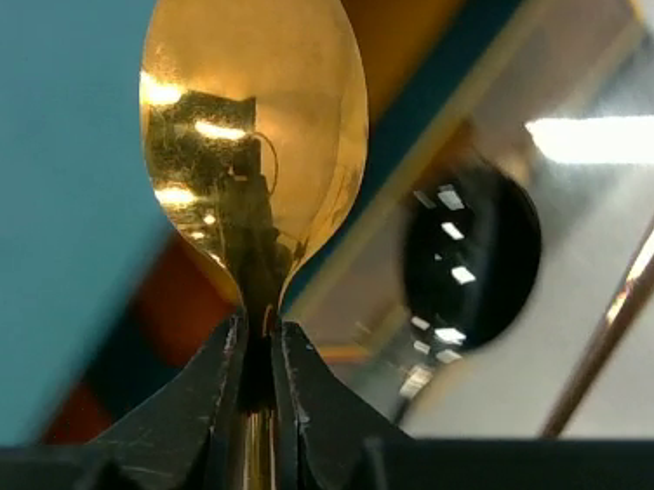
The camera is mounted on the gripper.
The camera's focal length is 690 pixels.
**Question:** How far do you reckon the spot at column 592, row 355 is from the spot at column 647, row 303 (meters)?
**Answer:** 0.034 m

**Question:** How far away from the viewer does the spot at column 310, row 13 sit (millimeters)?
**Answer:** 125 mm

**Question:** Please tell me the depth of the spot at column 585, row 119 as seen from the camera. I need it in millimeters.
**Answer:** 272 mm

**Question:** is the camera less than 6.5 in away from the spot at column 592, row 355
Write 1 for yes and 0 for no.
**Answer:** 0

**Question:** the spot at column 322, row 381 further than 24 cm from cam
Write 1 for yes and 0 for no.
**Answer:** 0

